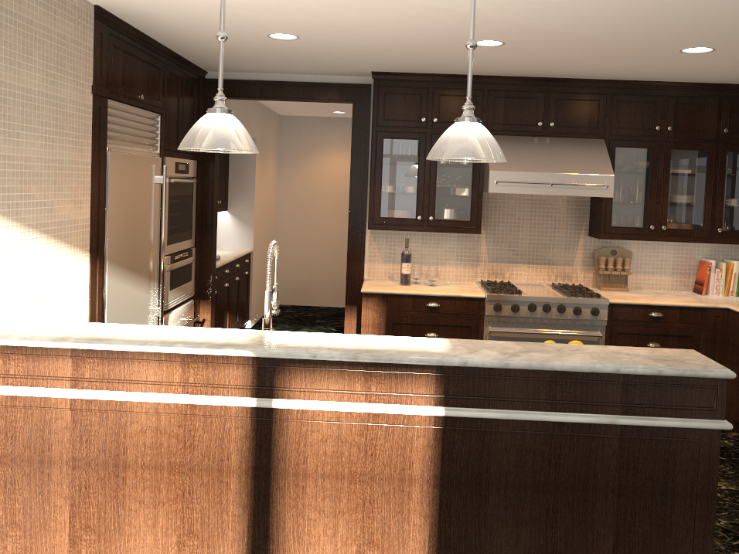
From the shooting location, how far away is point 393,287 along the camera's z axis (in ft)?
17.5

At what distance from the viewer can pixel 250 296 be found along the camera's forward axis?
788 cm

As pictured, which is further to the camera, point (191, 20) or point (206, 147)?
point (191, 20)

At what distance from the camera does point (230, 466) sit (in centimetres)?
258

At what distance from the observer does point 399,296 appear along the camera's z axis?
17.1 feet

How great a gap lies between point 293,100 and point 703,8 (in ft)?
11.1

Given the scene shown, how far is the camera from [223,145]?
8.37 feet

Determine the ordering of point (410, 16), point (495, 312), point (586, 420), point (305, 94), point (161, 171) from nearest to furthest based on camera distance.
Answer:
point (586, 420)
point (410, 16)
point (161, 171)
point (495, 312)
point (305, 94)

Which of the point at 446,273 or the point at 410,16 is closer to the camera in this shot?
the point at 410,16

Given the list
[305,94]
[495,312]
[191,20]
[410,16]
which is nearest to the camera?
[410,16]

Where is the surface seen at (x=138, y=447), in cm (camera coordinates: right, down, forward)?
(-85, 63, 258)

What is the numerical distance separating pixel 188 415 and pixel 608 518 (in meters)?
1.57

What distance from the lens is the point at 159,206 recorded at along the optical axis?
472 cm

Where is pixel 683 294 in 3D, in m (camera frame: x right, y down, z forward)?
(2.53, 0.14, 5.53)

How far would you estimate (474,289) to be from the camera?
5.38 m

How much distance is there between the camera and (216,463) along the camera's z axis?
258 cm

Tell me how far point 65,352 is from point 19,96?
3.83 ft

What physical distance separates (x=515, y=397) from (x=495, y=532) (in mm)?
505

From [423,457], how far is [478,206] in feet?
10.4

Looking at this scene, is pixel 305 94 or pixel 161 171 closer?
pixel 161 171

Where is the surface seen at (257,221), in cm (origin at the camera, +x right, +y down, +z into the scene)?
(-131, -65, 798)

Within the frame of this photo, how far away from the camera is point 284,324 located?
26.9 ft

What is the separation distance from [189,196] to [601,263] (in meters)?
3.37
